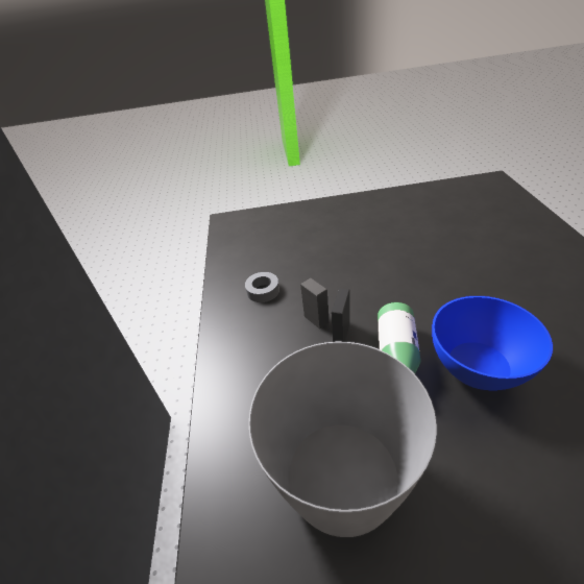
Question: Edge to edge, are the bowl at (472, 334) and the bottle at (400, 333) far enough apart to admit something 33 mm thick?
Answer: no

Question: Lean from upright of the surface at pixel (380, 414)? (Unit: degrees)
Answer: ~10 degrees

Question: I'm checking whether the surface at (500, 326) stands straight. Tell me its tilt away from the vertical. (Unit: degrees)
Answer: ~27 degrees

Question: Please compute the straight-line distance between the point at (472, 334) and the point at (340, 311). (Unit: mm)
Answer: ~180 mm

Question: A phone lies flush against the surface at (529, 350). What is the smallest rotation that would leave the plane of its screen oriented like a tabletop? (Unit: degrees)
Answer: ~64 degrees

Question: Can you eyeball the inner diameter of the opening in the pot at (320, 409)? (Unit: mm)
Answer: ~153 mm

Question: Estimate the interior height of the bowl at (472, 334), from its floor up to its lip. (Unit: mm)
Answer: ~58 mm

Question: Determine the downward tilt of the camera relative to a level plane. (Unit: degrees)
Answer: ~41 degrees

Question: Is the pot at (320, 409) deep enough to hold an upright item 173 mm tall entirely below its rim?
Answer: no

